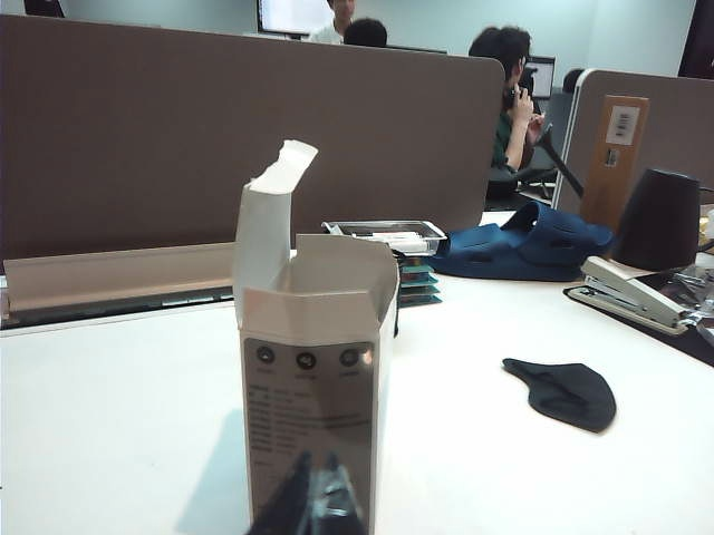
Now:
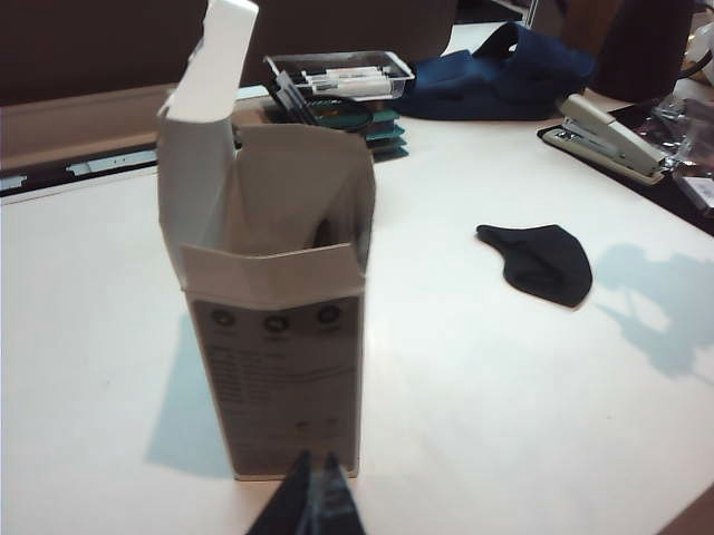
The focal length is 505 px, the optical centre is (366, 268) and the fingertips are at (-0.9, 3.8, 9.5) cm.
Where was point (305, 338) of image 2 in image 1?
[328, 378]
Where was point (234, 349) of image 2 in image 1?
[271, 388]
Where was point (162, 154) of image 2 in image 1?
[242, 216]
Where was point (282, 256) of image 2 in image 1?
[316, 296]
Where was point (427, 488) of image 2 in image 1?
out of view
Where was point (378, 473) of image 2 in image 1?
out of view
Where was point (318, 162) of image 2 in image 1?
[355, 266]
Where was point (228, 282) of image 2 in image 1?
[273, 319]
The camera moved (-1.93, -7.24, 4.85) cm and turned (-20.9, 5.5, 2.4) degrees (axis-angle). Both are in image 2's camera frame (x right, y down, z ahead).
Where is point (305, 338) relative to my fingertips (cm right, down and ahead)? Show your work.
Match in image 1: (328, 378)
Lens distortion: small
With the camera's turn undone = (328, 378) rotated by (20.9, -5.5, -2.4) degrees = (280, 194)
Shift in y = 194 - 338 = -144 px
Pixels from centre = 194 - 268 = -74 px
Depth = (focal length * move down - pixels from centre * move ahead) / shift = (505 * (-7.24) - (-74) * 4.85) / (-144) = (-3656.2 - (-358.9)) / (-144) = -3297.3 / (-144) = 22.9 cm
Right of the camera = (x - centre x) * depth / focal length = (305 - 366) * 22.9 / 505 = -2.8 cm
Down from the camera = (y - centre y) * depth / focal length = (338 - 268) * 22.9 / 505 = 3.2 cm
From the fingertips = (right, down, depth) - fingertips = (-2.8, 3.2, 22.9) - (-0.9, 3.8, 9.5) = (-1.9, -0.6, 13.4) cm
If I closed now, would that point be between the fingertips? no
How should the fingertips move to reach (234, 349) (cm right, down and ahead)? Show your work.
Match in image 1: (271, 388)
Lens distortion: small
With the camera's turn undone = (271, 388) rotated by (20.9, -5.5, -2.4) degrees = (223, 207)
Shift in y = 207 - 349 = -142 px
Pixels from centre = 207 - 268 = -61 px
Depth = (focal length * move down - pixels from centre * move ahead) / shift = (505 * (-7.24) - (-61) * 4.85) / (-142) = (-3656.2 - (-295.85)) / (-142) = -3360.35 / (-142) = 23.7 cm
Right of the camera = (x - centre x) * depth / focal length = (234 - 366) * 23.7 / 505 = -6.2 cm
Down from the camera = (y - centre y) * depth / focal length = (349 - 268) * 23.7 / 505 = 3.8 cm
From the fingertips = (right, down, depth) - fingertips = (-6.2, 3.8, 23.7) - (-0.9, 3.8, 9.5) = (-5.3, 0.0, 14.2) cm
If I closed now, would that point be between the fingertips? no
